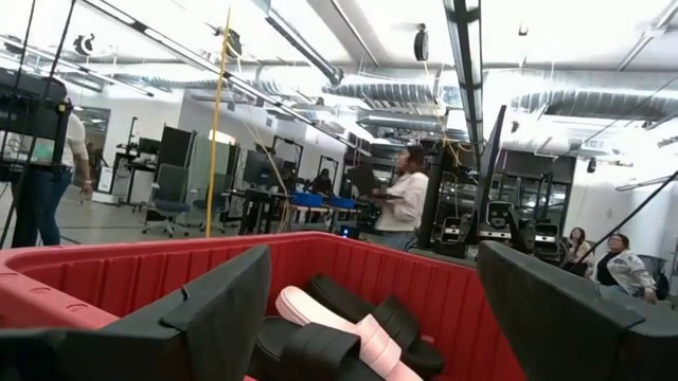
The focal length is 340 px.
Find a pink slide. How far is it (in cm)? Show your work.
Pixel: (298, 306)
Edge pixels: (283, 290), (398, 359)
Size in pixels = √((398 - 283)² + (359 - 290)²) = 134 px
Physical size ≈ 19.3 cm
Depth = focal length × physical size / size in pixels = 340 × 19.3 / 134 = 49.0 cm
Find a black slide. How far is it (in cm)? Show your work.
Pixel: (422, 358)
Edge pixels: (321, 274), (443, 362)
Size in pixels = √((443 - 321)² + (362 - 274)²) = 150 px
Physical size ≈ 25.3 cm
Depth = focal length × physical size / size in pixels = 340 × 25.3 / 150 = 57.3 cm
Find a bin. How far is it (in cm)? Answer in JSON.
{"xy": [100, 286], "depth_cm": 29.4}
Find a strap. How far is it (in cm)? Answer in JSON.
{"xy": [316, 349], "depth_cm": 37.6}
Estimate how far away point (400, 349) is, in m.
0.515
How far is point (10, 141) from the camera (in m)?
2.001
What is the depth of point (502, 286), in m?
0.093
